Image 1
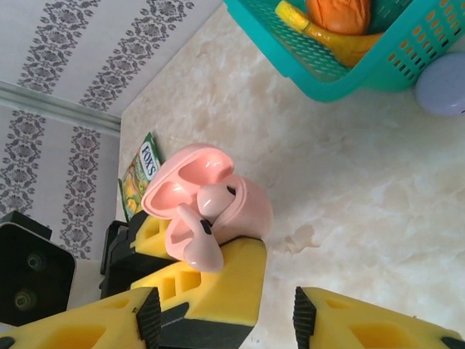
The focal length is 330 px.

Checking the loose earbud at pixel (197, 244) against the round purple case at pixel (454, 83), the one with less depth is the loose earbud.
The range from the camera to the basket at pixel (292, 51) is 27.2 cm.
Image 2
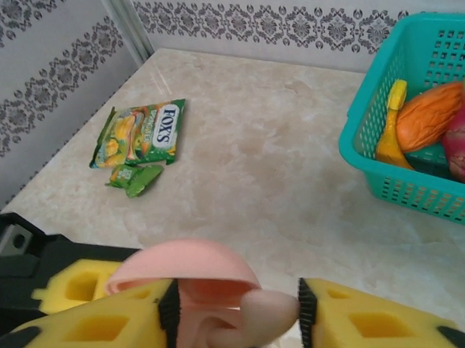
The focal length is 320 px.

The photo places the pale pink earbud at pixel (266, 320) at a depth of 8.5 cm.
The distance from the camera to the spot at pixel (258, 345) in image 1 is 36.3 cm.
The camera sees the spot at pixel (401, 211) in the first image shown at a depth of 27.6 cm.
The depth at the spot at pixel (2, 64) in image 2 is 53.3 cm.
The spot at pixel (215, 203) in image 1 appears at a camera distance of 12.4 cm.
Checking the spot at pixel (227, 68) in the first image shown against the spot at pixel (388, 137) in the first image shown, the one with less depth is the spot at pixel (388, 137) in the first image shown.
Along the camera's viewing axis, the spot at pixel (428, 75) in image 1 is 26.2 cm out.
